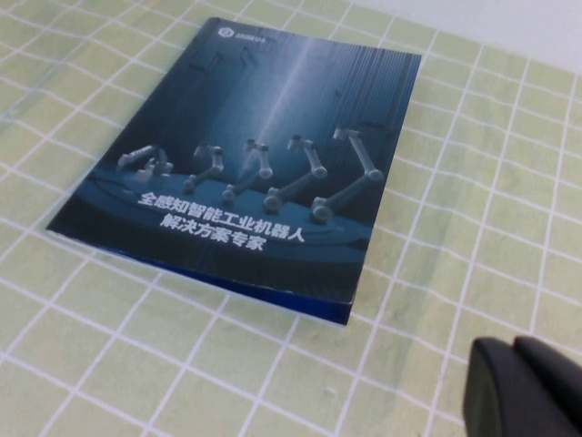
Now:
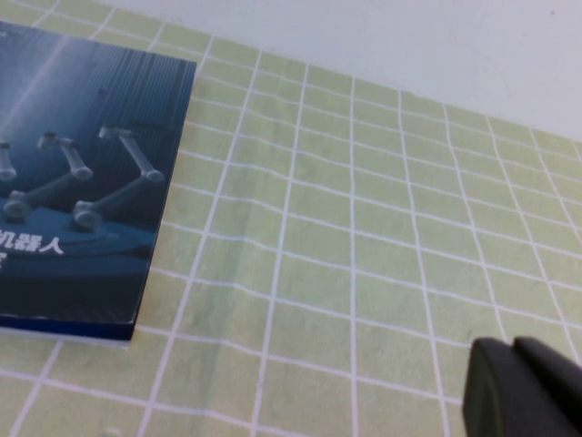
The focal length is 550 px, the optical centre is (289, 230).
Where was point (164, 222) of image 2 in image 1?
[376, 225]
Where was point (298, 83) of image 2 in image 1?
[516, 82]
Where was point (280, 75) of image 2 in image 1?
[498, 72]
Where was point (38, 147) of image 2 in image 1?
[288, 148]
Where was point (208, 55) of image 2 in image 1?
[431, 51]
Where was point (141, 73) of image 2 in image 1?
[369, 76]
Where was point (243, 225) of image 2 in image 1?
[442, 233]
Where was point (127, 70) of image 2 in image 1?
[358, 74]
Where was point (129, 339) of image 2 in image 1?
[345, 323]
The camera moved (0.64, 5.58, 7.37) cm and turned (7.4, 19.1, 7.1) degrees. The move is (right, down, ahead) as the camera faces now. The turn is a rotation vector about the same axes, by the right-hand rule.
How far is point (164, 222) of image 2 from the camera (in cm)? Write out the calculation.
Match in image 1: (376, 225)
Lens distortion: small
Corrected for the turn = (376, 225) rotated by (-7.4, -19.1, -7.1) degrees = (194, 298)
Shift in y = 298 - 222 = 76 px
Pixels from centre = 298 - 230 = 68 px
Depth = (focal length * move down - pixels from centre * move ahead) / shift = (550 * 5.58 - 68 * 7.37) / 76 = (3069 - 501.16) / 76 = 2567.84 / 76 = 33.8 cm
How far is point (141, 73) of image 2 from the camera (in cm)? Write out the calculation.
Match in image 1: (369, 76)
Lens distortion: small
Corrected for the turn = (369, 76) rotated by (-7.4, -19.1, -7.1) degrees = (169, 152)
Shift in y = 152 - 73 = 79 px
Pixels from centre = 152 - 230 = -78 px
Depth = (focal length * move down - pixels from centre * move ahead) / shift = (550 * 5.58 - (-78) * 7.37) / 79 = (3069 - (-574.86)) / 79 = 3643.86 / 79 = 46.1 cm
